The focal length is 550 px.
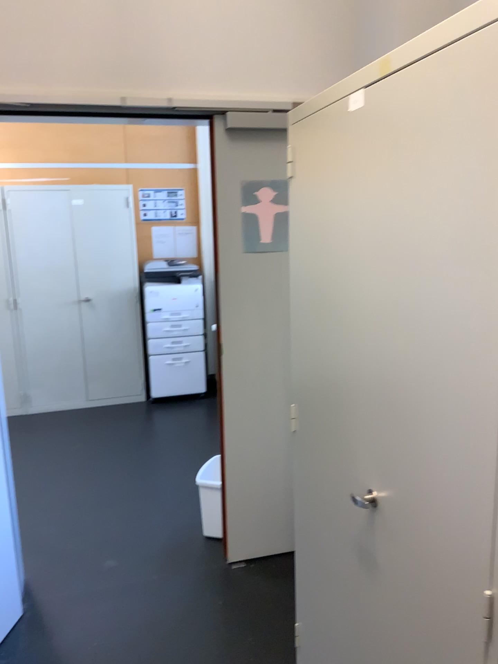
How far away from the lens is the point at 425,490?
3.40 feet

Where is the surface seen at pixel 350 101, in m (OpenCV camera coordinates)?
(0.23, -0.50, 1.23)

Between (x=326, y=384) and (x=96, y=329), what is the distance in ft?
12.0

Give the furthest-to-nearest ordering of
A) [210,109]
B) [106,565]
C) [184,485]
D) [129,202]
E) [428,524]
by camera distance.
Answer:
[129,202], [184,485], [106,565], [210,109], [428,524]

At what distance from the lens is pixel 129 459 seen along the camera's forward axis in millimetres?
3779

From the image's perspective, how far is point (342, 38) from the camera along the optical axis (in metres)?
2.29

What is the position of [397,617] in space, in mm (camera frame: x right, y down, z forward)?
(326, 641, 1215)

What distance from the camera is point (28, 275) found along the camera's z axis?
456 cm

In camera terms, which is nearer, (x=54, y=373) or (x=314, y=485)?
(x=314, y=485)

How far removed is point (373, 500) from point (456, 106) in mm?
821

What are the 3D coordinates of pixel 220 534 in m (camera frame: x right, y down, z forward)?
(-0.13, 0.98, 2.59)

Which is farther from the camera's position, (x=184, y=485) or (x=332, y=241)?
(x=184, y=485)

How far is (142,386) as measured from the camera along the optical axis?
4.94m

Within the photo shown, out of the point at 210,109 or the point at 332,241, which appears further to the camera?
the point at 210,109

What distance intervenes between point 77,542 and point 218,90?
223 centimetres

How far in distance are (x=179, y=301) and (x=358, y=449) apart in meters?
3.58

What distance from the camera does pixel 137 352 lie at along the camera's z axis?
4902mm

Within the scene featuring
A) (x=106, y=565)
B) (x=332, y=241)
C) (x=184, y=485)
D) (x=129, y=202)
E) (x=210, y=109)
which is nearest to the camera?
(x=332, y=241)

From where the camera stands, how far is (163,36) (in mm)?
2139

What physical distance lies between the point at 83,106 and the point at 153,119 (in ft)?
0.88

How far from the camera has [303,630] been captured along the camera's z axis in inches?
75.7

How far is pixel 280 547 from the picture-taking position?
2.69 metres

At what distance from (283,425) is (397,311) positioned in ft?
5.19
